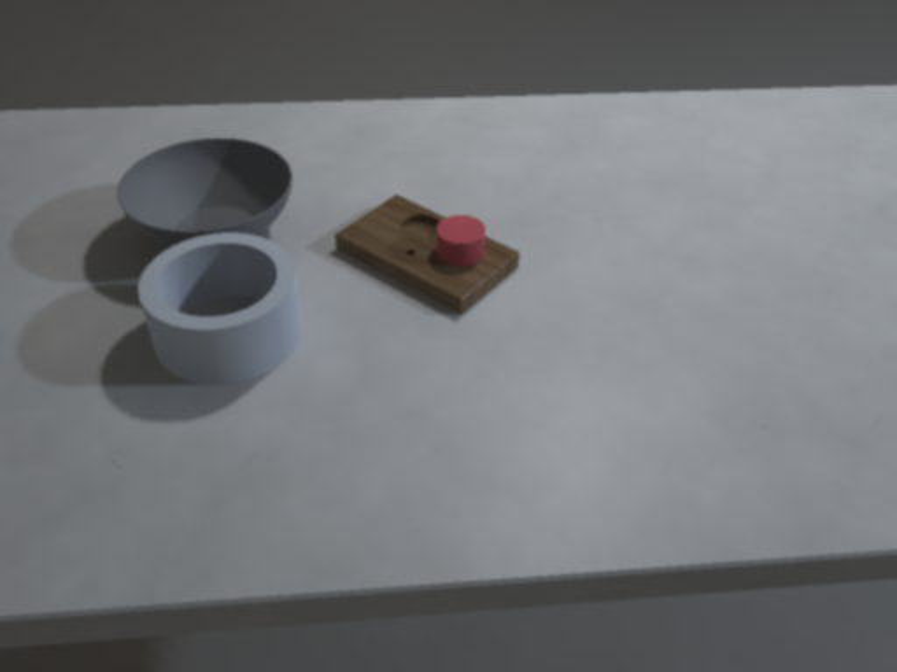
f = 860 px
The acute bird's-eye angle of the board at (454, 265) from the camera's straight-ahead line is 53°.
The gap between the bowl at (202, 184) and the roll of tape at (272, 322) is 5mm.
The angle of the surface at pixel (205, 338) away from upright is 1°.
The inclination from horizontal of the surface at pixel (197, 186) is 45°.
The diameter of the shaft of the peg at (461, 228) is 35mm.
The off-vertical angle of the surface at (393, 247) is 90°.
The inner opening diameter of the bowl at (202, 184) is 125mm.
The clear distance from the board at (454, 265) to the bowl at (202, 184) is 42mm.
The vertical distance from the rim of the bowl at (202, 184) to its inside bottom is 43mm.
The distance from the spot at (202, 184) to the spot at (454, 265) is 224mm.
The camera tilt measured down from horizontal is 43°.
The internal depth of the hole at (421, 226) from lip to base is 6mm.
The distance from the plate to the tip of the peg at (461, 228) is 20mm.
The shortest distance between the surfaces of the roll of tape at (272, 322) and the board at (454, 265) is 66mm.
